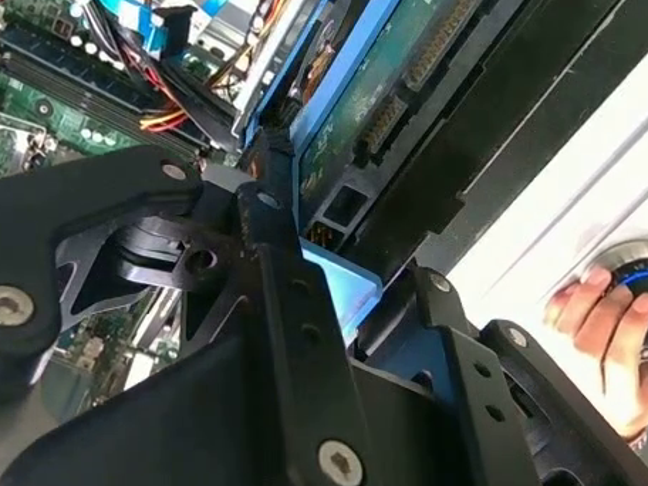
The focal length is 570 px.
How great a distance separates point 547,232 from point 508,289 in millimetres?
56

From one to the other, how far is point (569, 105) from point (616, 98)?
218mm

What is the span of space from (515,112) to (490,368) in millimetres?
51

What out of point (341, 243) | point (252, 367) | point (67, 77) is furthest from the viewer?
point (67, 77)

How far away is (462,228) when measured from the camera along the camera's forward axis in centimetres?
21.6

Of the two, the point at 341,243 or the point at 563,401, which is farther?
the point at 341,243

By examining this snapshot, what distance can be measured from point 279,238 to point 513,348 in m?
0.052

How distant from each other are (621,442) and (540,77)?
6.8cm

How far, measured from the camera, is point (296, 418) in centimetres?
6.6

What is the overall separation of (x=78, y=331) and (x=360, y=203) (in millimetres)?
368

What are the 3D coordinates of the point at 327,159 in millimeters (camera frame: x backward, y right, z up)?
(-135, 1, 20)

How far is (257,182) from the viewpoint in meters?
0.127

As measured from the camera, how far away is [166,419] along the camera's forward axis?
6.5cm

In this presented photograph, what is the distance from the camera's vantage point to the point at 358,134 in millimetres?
123

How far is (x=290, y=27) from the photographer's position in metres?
0.199

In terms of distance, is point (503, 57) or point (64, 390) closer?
point (503, 57)

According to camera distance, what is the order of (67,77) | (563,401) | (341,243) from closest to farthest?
(563,401), (341,243), (67,77)

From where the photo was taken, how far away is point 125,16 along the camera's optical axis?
0.169 metres

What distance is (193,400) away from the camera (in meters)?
0.070

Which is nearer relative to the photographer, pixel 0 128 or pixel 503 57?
pixel 503 57

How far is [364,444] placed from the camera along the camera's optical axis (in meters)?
0.068

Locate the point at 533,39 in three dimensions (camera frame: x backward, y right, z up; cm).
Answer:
(-10.8, 4.0, 3.9)

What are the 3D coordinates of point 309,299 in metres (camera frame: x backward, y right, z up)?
(-0.088, -0.002, -0.009)
